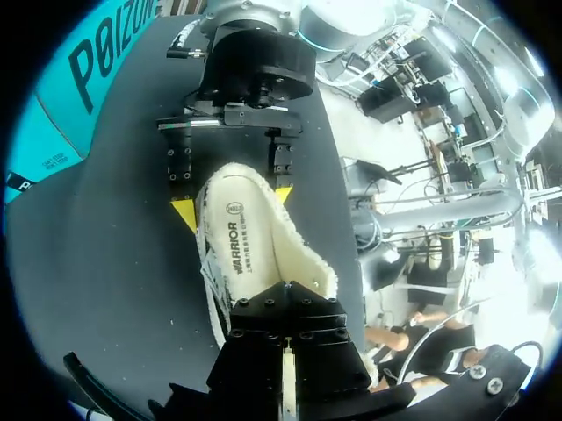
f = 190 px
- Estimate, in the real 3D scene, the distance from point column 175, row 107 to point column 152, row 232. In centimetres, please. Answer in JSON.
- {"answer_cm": 16.9}
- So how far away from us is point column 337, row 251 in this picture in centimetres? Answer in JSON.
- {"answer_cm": 28.6}
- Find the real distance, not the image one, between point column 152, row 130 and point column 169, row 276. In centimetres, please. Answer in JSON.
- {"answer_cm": 17.9}
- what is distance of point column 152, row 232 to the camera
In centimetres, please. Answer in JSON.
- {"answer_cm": 16.5}
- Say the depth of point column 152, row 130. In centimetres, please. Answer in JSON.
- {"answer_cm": 17.8}
